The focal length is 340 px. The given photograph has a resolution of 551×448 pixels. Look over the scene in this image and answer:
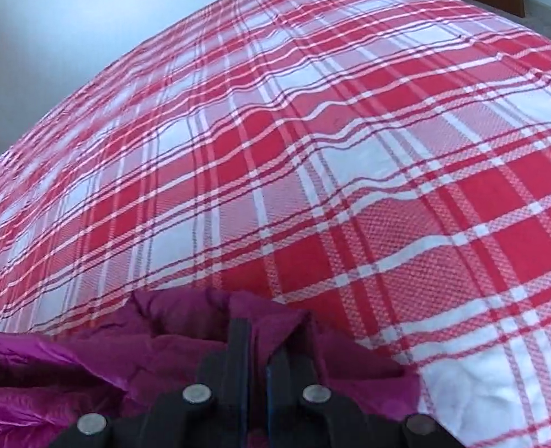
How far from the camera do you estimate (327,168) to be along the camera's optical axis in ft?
0.79

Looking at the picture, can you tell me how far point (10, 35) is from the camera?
1437 millimetres

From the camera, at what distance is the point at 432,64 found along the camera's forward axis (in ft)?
0.90

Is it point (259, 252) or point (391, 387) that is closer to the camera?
point (391, 387)

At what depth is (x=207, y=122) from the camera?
0.36m

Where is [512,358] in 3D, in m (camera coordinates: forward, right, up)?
(0.115, 0.109, -0.058)

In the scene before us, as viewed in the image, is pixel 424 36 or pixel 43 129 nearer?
pixel 424 36

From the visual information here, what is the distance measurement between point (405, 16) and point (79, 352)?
19.56 inches

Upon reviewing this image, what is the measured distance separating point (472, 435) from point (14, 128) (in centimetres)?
281.3

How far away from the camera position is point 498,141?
189mm

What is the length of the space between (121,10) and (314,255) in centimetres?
217.4

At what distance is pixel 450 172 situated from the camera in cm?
19.2

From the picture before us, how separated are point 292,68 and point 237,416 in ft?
1.25

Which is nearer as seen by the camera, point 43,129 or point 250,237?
point 250,237

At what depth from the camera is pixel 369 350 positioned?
0.466 feet

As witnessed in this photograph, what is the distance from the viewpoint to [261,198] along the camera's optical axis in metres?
0.26

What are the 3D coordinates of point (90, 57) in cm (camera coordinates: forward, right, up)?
(176.0, -117.4, 110.8)
